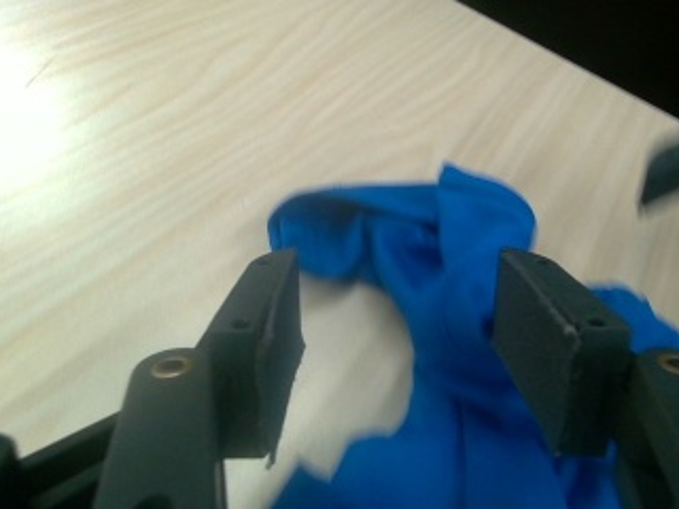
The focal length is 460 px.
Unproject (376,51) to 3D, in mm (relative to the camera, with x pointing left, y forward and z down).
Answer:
(-26, 313, -138)

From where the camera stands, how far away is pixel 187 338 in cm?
16.6

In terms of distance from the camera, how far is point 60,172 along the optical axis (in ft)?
0.65

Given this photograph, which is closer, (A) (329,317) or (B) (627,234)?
(A) (329,317)

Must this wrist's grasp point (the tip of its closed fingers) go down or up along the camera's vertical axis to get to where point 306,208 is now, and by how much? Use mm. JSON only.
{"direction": "up", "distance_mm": 26}

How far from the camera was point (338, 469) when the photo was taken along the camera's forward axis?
13.9cm

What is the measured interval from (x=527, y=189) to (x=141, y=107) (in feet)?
0.69

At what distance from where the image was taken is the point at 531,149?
28.1 cm

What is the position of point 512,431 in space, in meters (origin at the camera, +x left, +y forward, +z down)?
(-0.057, 0.148, 0.058)

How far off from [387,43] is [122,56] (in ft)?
0.56

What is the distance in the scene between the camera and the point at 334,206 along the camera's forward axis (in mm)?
190

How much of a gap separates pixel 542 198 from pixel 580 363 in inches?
8.18

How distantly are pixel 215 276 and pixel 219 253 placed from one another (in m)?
0.01

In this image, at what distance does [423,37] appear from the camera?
13.34 inches

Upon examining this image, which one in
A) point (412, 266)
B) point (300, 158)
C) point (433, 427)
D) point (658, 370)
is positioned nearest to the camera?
point (658, 370)

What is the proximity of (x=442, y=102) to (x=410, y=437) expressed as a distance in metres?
0.22

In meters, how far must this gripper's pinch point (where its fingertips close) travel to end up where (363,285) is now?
0.08

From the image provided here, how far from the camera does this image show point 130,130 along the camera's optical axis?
0.22 meters

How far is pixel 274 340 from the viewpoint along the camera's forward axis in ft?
0.26

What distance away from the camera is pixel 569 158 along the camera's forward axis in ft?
0.93

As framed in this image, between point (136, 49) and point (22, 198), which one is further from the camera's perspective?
point (136, 49)

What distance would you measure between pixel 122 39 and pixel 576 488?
0.993 ft

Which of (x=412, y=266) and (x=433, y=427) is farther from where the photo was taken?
(x=412, y=266)

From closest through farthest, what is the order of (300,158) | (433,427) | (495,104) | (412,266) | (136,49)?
(433,427) < (412,266) < (300,158) < (136,49) < (495,104)

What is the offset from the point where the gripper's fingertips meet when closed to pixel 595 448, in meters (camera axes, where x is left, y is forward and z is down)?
(-0.028, -0.041, 0.024)

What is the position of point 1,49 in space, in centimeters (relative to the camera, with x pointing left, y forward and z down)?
(17.1, 23.8, -10.4)

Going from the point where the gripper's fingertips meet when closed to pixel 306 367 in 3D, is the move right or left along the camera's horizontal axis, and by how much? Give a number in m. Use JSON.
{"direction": "left", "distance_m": 0.025}
